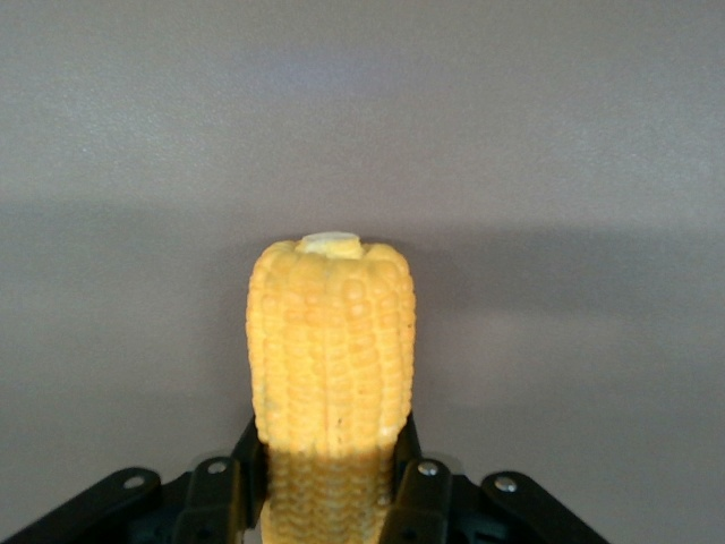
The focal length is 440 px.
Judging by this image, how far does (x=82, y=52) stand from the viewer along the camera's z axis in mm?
143

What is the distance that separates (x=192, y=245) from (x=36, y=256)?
0.056m

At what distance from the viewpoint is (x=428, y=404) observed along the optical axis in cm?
16.5

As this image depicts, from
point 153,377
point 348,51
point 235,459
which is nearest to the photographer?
point 235,459

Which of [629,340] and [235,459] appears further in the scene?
[629,340]

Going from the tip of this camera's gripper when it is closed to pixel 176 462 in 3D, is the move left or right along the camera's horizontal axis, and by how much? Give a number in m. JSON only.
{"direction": "left", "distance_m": 0.063}

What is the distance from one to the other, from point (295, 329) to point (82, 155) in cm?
10.2

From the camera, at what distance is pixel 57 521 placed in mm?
96

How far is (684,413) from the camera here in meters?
0.166

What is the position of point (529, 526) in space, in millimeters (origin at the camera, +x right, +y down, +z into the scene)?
(35, 54, 93)

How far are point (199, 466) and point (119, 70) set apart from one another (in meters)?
0.128

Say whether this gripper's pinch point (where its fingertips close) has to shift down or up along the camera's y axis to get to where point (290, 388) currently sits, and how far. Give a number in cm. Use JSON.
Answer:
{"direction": "up", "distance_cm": 2.9}

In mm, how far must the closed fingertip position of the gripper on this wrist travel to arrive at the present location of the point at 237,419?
38

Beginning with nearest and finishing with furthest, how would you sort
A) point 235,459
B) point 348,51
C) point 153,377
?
point 235,459 → point 348,51 → point 153,377

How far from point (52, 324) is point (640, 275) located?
0.215 metres

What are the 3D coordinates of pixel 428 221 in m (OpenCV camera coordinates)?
(0.022, -0.018, 0.153)

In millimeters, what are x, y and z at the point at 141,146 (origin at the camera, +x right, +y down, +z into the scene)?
(-76, -43, 148)

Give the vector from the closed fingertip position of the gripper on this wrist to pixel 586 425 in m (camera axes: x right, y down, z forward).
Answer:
(0.095, -0.002, 0.003)

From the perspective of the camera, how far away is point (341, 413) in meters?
0.118

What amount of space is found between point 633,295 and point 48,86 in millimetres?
215

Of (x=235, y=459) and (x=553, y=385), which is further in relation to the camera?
(x=553, y=385)

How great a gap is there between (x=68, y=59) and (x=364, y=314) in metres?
0.130

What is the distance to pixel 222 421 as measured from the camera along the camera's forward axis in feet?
0.547

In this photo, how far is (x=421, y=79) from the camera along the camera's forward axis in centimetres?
14.4

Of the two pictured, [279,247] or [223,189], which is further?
[223,189]

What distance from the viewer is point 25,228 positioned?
0.504ft

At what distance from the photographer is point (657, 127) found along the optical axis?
0.147m
